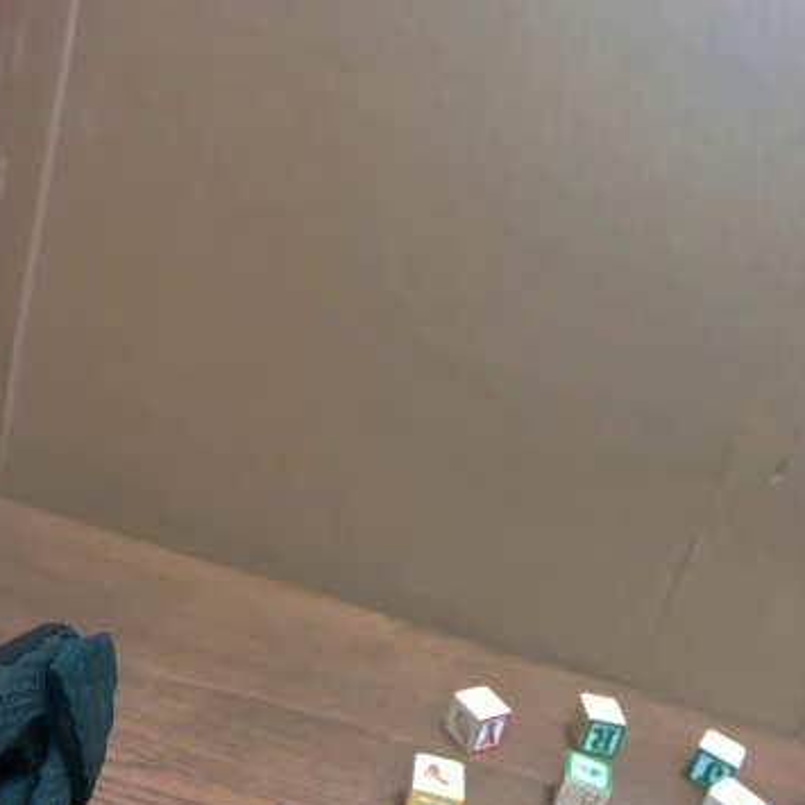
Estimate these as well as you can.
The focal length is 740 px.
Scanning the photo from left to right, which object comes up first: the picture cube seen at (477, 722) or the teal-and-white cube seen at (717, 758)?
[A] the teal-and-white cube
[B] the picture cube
B
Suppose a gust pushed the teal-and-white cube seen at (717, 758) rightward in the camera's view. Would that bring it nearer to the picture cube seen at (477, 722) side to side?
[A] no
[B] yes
A
